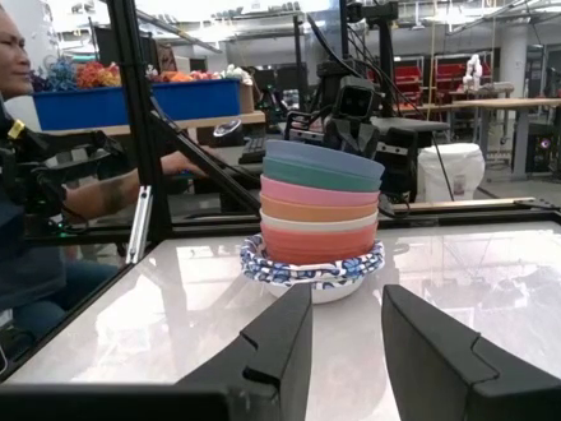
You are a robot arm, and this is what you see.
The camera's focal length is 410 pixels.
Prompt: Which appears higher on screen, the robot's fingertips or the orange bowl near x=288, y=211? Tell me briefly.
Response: In the shot, the orange bowl near x=288, y=211 appears higher than the robot's fingertips.

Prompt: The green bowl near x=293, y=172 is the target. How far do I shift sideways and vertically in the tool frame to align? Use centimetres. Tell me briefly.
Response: The gripper should go 2.5 centimetres left and 4.8 centimetres down.

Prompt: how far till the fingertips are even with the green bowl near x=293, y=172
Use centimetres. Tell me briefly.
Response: 38.0 centimetres or so.

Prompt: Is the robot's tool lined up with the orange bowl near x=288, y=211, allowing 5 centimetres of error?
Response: Nope.

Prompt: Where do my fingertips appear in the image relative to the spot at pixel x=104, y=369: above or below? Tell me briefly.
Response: In the image, the fingertips are above the spot at pixel x=104, y=369.

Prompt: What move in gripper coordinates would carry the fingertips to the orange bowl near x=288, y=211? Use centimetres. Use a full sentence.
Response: It's 3.2 centimetres left, 9.5 centimetres down and 37.9 centimetres forward in the gripper's frame.

